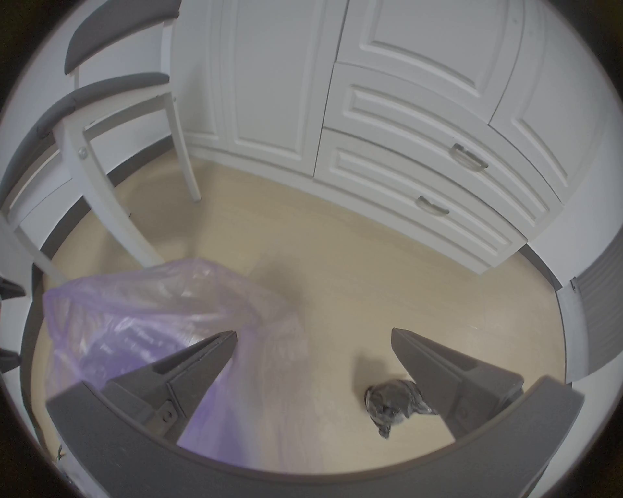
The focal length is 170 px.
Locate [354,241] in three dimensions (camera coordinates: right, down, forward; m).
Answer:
(0.136, -0.025, 0.531)

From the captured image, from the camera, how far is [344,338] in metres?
0.354

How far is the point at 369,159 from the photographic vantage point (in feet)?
1.442

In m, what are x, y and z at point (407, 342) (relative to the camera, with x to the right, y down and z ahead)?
(0.051, 0.049, 0.075)

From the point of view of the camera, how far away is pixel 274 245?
1.568 feet

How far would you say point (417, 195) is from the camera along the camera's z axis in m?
0.449

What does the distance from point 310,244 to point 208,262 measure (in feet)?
0.960

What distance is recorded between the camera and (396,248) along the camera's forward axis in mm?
542

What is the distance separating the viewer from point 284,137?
488mm

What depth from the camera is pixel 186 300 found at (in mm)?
326

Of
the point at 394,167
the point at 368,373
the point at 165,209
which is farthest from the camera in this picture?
the point at 165,209

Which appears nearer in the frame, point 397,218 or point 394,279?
point 394,279

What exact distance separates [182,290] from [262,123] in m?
0.559

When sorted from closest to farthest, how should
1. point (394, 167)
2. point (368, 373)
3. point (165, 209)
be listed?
1. point (368, 373)
2. point (394, 167)
3. point (165, 209)

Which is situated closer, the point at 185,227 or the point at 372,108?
the point at 372,108

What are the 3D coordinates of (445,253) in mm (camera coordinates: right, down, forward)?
(520, 16, 551)

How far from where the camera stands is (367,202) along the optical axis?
0.560 m

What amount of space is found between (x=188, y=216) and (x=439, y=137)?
780 mm

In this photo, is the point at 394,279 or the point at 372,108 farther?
the point at 394,279

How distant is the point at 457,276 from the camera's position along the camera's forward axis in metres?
0.512

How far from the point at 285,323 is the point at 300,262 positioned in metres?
0.167

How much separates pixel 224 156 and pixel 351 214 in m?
0.615

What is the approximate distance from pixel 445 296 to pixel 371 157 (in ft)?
1.635
